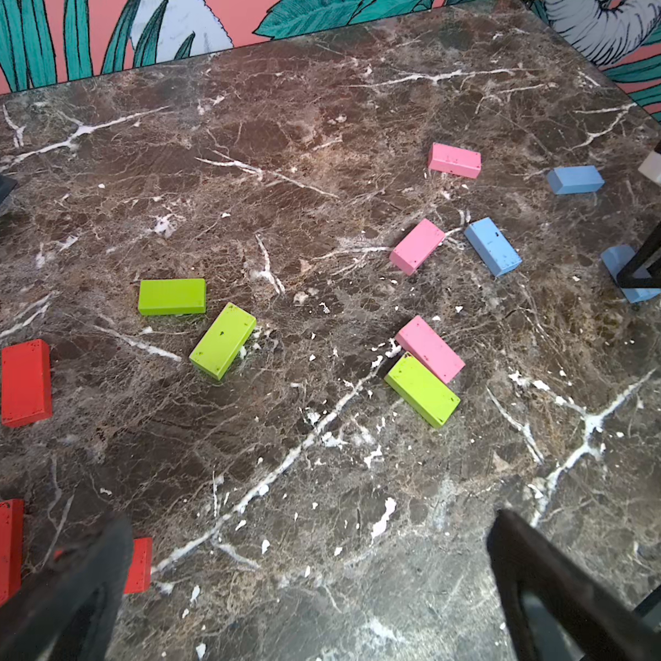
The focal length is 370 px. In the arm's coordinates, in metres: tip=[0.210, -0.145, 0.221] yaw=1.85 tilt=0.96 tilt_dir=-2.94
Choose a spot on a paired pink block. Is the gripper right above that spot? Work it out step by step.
Paired pink block: pixel (418, 338)
Spot straight below the gripper: (277, 530)
Offset right in the picture ≈ 0.123 m
Offset up in the picture ≈ 0.148 m
Picture right, in the arm's axes = (cos(yaw), sin(yaw)) = (cos(1.85), sin(1.85)) = (-0.276, 0.961)
Picture up, in the arm's axes = (-sin(yaw), cos(yaw)) = (-0.961, -0.276)
Move = offset right × picture right + offset up × picture up = 0.123 × (-0.276, 0.961) + 0.148 × (-0.961, -0.276) = (-0.176, 0.077) m
New position = tip + move = (0.210, -0.145) + (-0.176, 0.077) = (0.034, -0.068) m
Distance to move = √((-0.176)² + 0.077²) = 0.192 m
Lined up (within 0.02 m)? 0.192 ≥ 0.02, so no
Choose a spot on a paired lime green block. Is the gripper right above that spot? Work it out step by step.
Paired lime green block: pixel (411, 377)
Spot straight below the gripper: (277, 530)
Offset right in the picture ≈ 0.112 m
Offset up in the picture ≈ 0.111 m
Picture right, in the arm's axes = (cos(yaw), sin(yaw)) = (cos(1.85), sin(1.85)) = (-0.276, 0.961)
Picture up, in the arm's axes = (-sin(yaw), cos(yaw)) = (-0.961, -0.276)
Move = offset right × picture right + offset up × picture up = 0.112 × (-0.276, 0.961) + 0.111 × (-0.961, -0.276) = (-0.138, 0.077) m
New position = tip + move = (0.210, -0.145) + (-0.138, 0.077) = (0.072, -0.068) m
Distance to move = √((-0.138)² + 0.077²) = 0.158 m
Lined up (within 0.02 m)? 0.158 ≥ 0.02, so no
